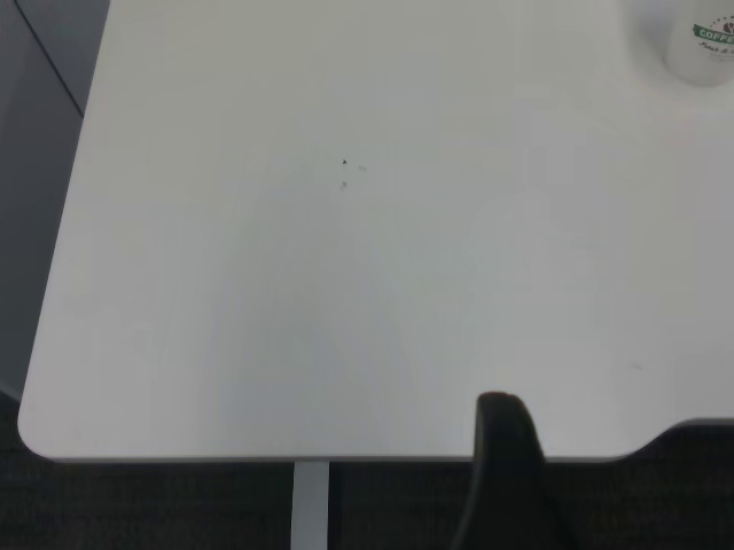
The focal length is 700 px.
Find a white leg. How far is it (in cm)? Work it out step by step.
Pixel: (310, 515)
Opposite edges: (292, 505), (327, 506)
Size in the image = √((327 − 292)² + (506 − 505)²) = 35 px
Actual size ≈ 6.2 cm
Distance = focal length × actual size / size in the image = 700 × 6.2 / 35 = 124.0 cm
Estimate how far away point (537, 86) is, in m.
0.588
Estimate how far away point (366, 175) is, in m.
0.557
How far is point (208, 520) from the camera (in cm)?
128.7
